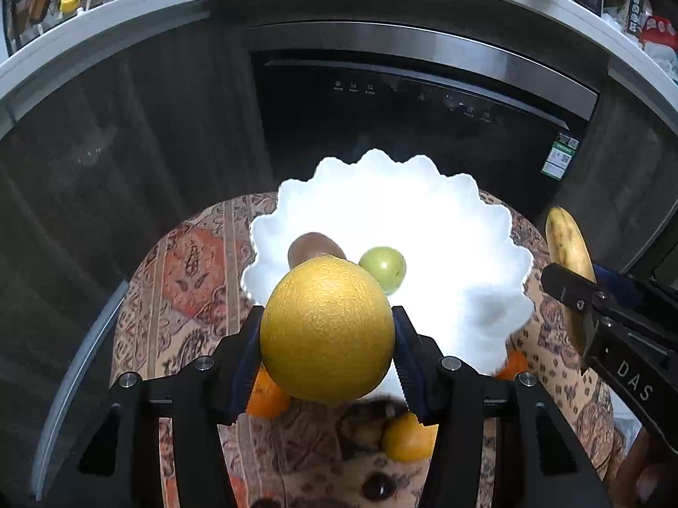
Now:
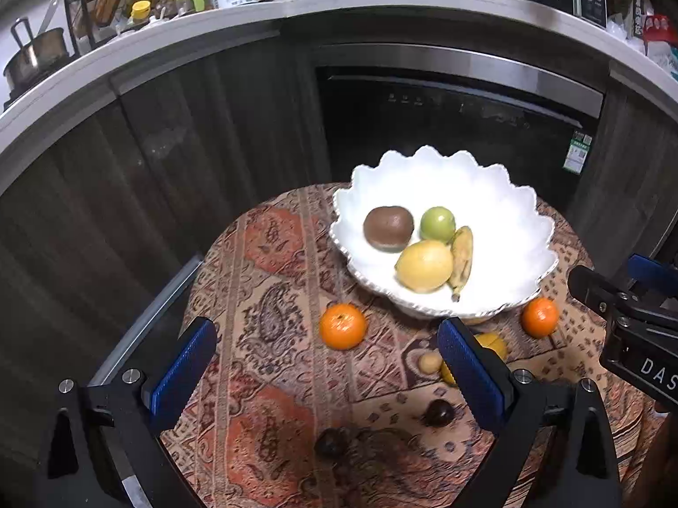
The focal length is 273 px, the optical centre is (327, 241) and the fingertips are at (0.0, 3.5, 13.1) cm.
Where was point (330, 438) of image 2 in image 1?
out of view
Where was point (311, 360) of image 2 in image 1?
[236, 426]
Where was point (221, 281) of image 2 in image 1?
[141, 325]
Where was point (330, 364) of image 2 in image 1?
[256, 432]
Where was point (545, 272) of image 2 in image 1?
[518, 323]
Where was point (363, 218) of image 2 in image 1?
[288, 247]
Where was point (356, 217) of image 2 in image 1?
[280, 248]
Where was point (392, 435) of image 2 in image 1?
[329, 504]
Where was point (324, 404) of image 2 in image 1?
[254, 473]
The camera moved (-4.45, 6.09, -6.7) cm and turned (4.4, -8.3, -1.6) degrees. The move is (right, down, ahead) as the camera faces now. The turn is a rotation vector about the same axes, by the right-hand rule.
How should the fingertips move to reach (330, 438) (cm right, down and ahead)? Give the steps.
Same point in image 1: out of view, so can't triangulate
Estimated depth ≈ 18.9 cm
Right of the camera ≈ 0.3 cm
Down from the camera ≈ 16.8 cm
Offset = (right, down, depth) - fingertips = (0.3, 16.8, 18.9) - (0.0, 3.5, 13.1) = (0.3, 13.3, 5.8) cm
If I closed now, would that point be between the fingertips? no
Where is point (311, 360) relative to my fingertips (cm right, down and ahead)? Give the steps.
Same point in image 1: (236, 426)
Lens distortion: too large to triangulate
Estimated depth ≈ 26.3 cm
Right of the camera ≈ -1.6 cm
Down from the camera ≈ 12.3 cm
Offset = (right, down, depth) - fingertips = (-1.6, 12.3, 26.3) - (0.0, 3.5, 13.1) = (-1.6, 8.8, 13.2) cm
If I closed now, would that point be between the fingertips? no
